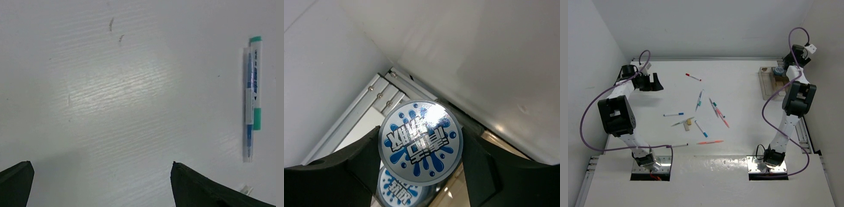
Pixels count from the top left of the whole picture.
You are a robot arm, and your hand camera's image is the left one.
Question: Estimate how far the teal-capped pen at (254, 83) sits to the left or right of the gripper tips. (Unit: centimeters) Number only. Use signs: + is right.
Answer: 20.0

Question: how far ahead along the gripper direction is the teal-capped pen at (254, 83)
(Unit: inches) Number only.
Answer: 7.0

